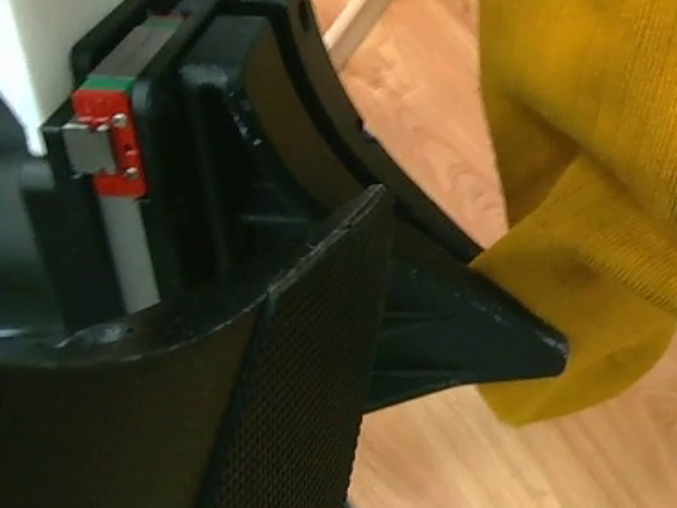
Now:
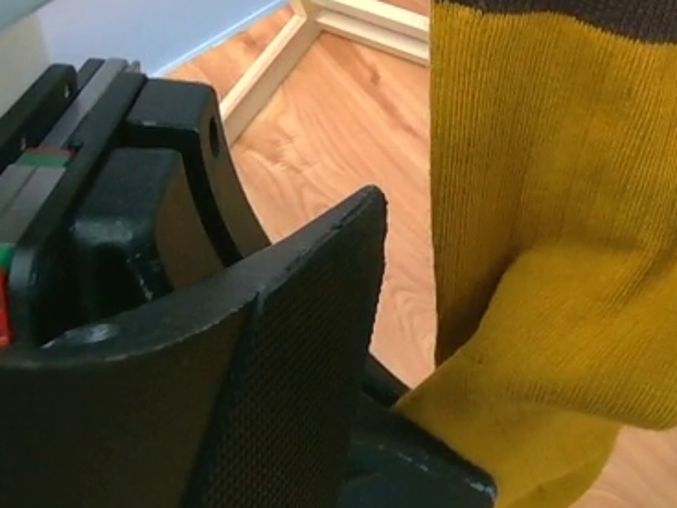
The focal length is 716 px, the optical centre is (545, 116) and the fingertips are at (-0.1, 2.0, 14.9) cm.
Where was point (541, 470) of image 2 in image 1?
[611, 336]
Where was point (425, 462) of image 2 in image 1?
[499, 313]
